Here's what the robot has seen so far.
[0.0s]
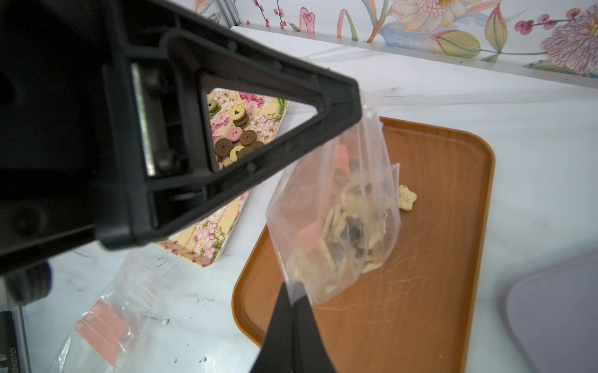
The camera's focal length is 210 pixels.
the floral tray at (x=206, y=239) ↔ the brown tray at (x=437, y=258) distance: 11 inches
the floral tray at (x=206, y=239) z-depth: 12 inches
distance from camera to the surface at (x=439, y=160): 10 inches
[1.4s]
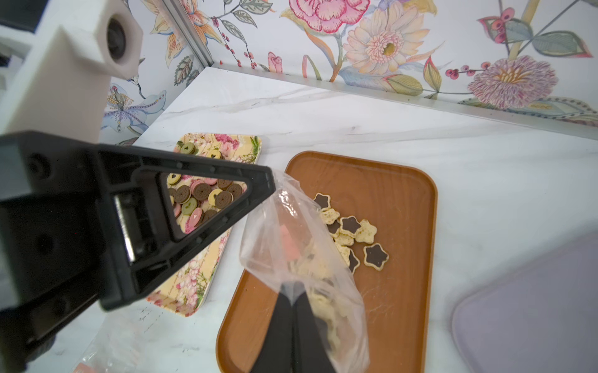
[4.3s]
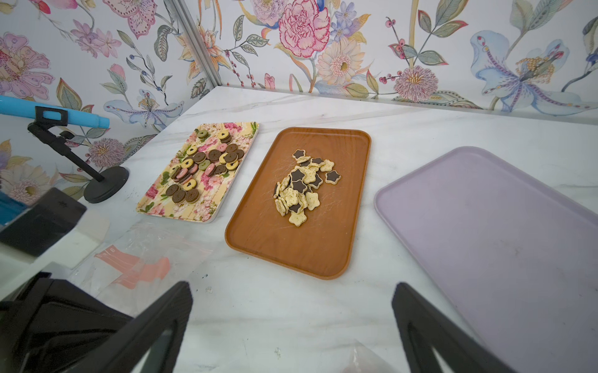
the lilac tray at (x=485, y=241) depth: 11 inches
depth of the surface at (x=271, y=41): 24 inches
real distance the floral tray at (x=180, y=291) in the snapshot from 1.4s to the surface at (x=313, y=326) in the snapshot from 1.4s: 13 inches
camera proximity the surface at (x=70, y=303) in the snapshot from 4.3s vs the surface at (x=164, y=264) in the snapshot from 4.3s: The surface at (x=70, y=303) in the snapshot from 4.3s
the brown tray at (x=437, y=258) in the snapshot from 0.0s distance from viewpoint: 9 inches
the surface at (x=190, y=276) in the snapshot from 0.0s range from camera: 11 inches
